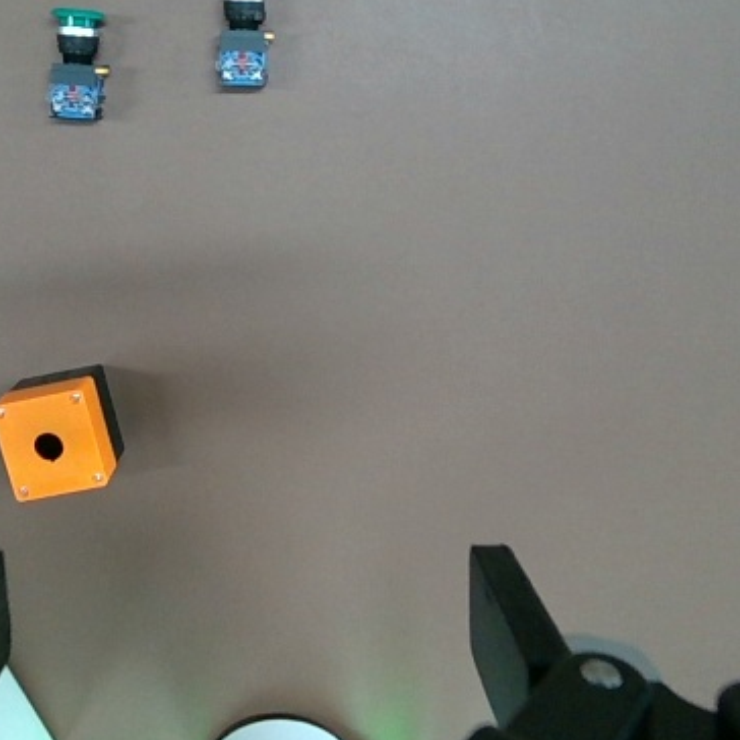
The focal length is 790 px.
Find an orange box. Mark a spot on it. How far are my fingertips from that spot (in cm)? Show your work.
Where the fingertips would meet: at (239, 562), depth ≈ 16.4 cm
Orange box: at (53, 423), depth ≈ 58.3 cm
Forward = object depth − fingertip depth = 58.3 − 16.4 = 41.9 cm
Right of the fingertips ≈ -16.6 cm
Down from the fingertips ≈ 5.0 cm
Straight-line distance = √(forward² + right² + down²) = √(41.9² + (-16.6)² + 5.0²) = 45.3 cm
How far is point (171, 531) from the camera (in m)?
0.667
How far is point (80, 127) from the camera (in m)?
0.602
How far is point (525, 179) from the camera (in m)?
0.606
